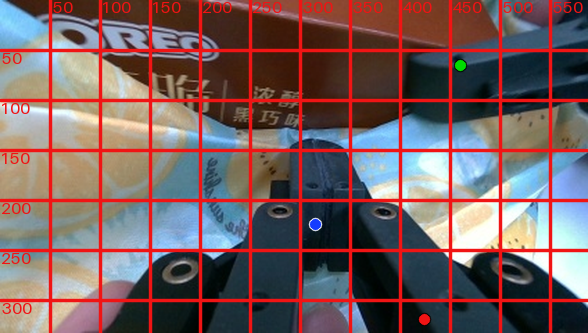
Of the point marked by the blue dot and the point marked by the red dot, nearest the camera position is the point marked by the red dot.
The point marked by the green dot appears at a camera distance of 76 mm.
